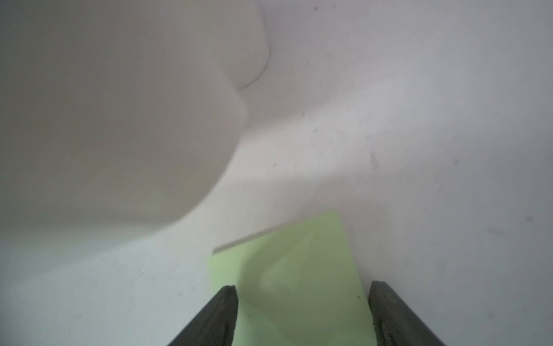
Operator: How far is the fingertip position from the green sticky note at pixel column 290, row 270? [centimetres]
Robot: My estimate: 0.9 cm.
